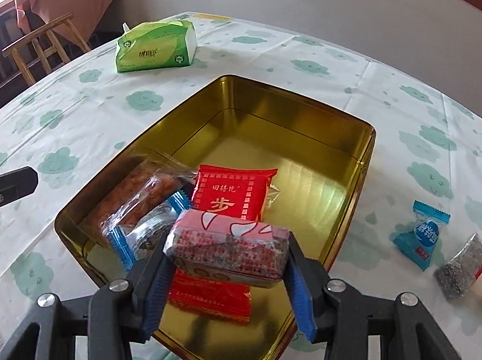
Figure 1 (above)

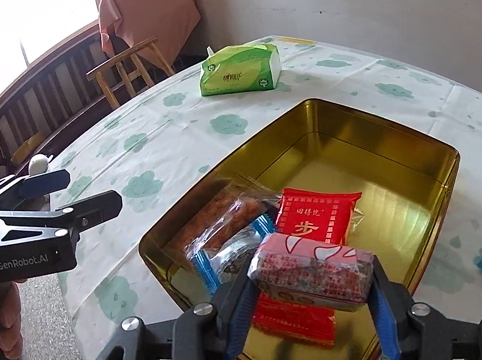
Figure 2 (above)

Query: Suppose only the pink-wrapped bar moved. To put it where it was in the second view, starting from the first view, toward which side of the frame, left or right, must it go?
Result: right
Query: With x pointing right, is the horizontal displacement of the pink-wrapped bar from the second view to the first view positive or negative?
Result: negative
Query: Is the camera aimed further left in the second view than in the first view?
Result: yes
